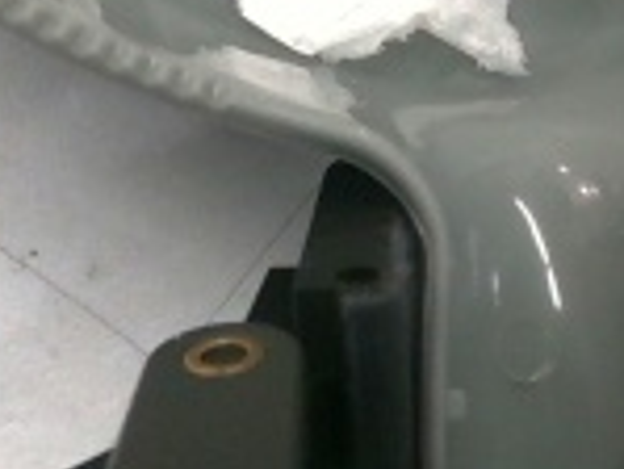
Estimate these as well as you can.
From the lens, pixel x=127, y=345 is about 111 millimetres away.
Pixel x=123, y=311 sits 112 millimetres from the camera.
Between pixel x=127, y=395 and pixel x=228, y=445, the object deeper in the scene is pixel x=127, y=395.
Pixel x=85, y=182 is more remote from the camera than pixel x=425, y=378 by 28 millimetres.
